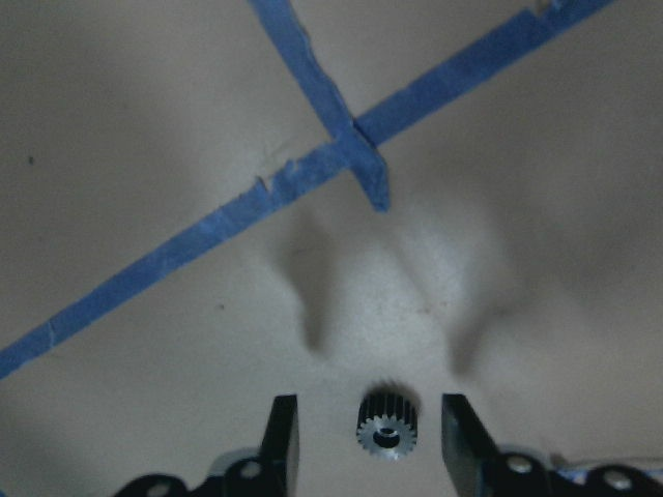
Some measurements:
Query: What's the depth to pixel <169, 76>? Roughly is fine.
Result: 14 cm.
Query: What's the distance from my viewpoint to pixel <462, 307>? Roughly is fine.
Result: 16 cm.
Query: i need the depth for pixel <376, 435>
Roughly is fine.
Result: 17 cm.
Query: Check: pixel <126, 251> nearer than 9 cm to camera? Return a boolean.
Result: False
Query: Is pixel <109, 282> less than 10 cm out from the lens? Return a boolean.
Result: False
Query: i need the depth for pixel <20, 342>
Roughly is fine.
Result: 19 cm.
